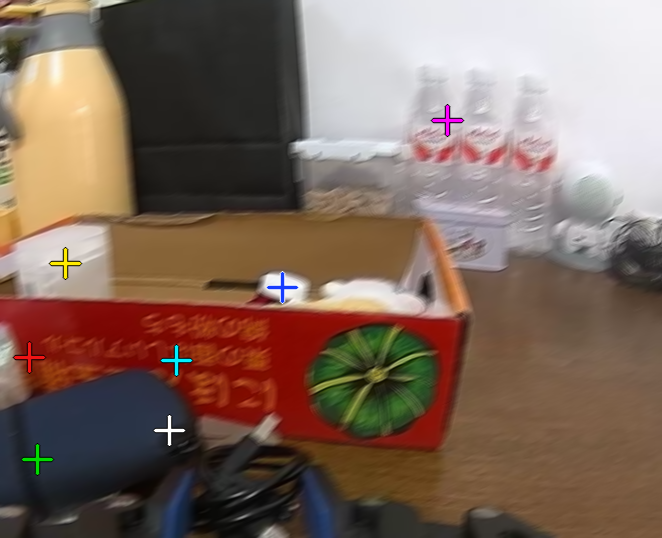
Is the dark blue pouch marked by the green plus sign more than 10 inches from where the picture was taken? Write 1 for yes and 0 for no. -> 0
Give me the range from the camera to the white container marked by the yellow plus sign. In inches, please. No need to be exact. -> 11 inches
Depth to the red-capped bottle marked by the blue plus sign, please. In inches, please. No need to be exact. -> 13 inches
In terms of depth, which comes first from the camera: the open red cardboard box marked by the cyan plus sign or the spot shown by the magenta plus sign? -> The open red cardboard box marked by the cyan plus sign
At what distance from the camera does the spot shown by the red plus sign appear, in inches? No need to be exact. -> 10 inches
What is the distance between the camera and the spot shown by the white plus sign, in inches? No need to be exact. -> 7 inches
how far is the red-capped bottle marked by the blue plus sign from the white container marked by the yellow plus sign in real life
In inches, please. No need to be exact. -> 5 inches
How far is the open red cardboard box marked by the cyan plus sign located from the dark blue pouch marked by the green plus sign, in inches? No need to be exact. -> 4 inches
